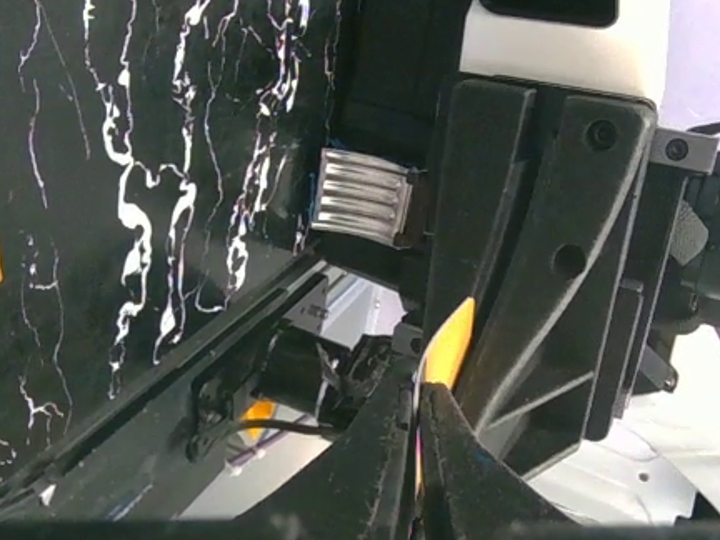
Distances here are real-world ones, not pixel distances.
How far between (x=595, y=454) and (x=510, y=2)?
36.2cm

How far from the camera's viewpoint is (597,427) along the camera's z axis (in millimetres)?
208

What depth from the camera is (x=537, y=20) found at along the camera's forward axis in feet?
0.645

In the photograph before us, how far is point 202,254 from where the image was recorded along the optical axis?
44.9 centimetres

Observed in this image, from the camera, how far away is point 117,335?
0.395 metres

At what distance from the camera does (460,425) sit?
0.359 ft

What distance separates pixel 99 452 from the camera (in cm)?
41.5

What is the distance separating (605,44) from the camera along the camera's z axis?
0.622 feet

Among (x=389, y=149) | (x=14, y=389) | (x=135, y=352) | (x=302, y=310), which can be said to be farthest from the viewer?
(x=302, y=310)

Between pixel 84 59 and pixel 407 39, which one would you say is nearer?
pixel 84 59

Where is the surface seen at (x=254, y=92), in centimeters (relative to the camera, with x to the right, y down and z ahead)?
(-6.2, -10.6, 44.4)

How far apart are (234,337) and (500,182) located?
1.189 ft

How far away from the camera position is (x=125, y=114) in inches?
13.53

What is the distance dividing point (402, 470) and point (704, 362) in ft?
1.029

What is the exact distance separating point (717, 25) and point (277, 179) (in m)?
0.406

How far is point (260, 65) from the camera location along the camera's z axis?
44.3 cm

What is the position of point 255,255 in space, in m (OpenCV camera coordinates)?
(-0.072, -0.009, 0.521)

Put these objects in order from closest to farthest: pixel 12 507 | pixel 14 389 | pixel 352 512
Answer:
pixel 352 512 → pixel 14 389 → pixel 12 507

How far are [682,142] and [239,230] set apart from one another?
339 millimetres

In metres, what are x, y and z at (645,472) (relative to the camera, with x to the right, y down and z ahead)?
(0.194, 0.137, 0.466)

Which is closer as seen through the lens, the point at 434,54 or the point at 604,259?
the point at 604,259

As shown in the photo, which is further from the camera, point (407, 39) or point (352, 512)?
point (407, 39)

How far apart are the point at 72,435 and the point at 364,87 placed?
32.1 cm
